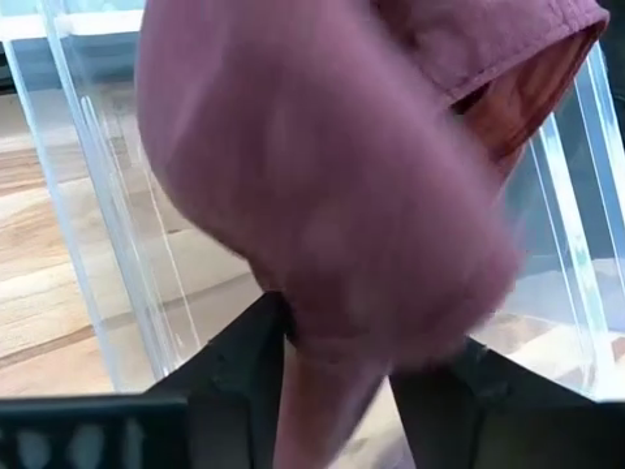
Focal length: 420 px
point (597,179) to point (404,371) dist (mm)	181
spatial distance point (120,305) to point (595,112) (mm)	274
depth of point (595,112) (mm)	204
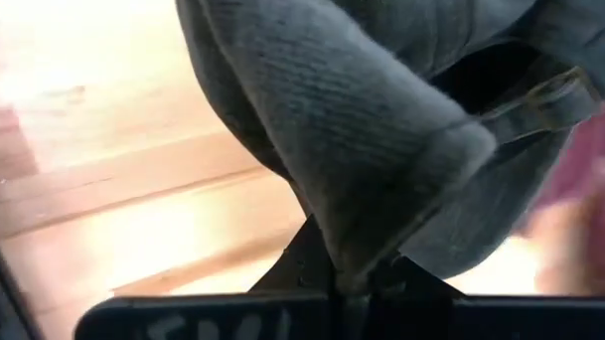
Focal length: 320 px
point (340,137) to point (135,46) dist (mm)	197
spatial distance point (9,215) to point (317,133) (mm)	226
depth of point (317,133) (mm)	70
